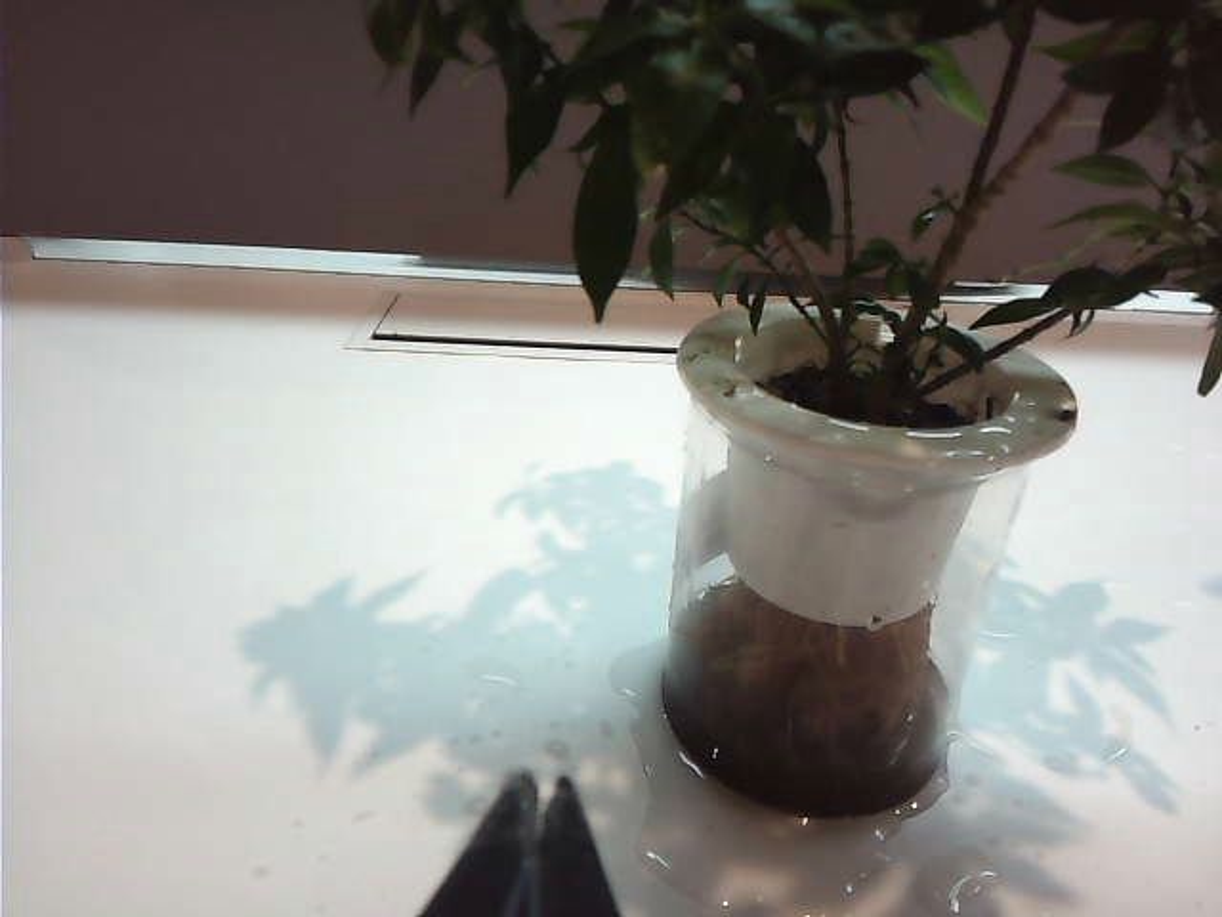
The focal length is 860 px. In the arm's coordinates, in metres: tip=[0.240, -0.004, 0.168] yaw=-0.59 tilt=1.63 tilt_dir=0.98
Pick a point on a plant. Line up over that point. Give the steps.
Plant: pixel (839, 556)
Going straight down, the gripper lands: below the image
Error right in the image ≈ 0.069 m
Error up in the image ≈ 0.136 m
Image right, in the arm's axes = (cos(yaw), sin(yaw)) = (cos(-0.59), sin(-0.59)) = (0.831, -0.556)
Image up, in the arm's axes = (-sin(yaw), cos(yaw)) = (0.556, 0.831)
Move = error right * image right + error up * image up = 0.069 * (0.831, -0.556) + 0.136 * (0.556, 0.831) = (0.133, 0.075) m
Target = tip + move = (0.240, -0.004) + (0.133, 0.075) = (0.373, 0.071) m
Length of the move = sqrt(0.133^2 + 0.075^2) = 0.153 m
Lined up already (within 0.02 m)? 0.153 >= 0.02, so no
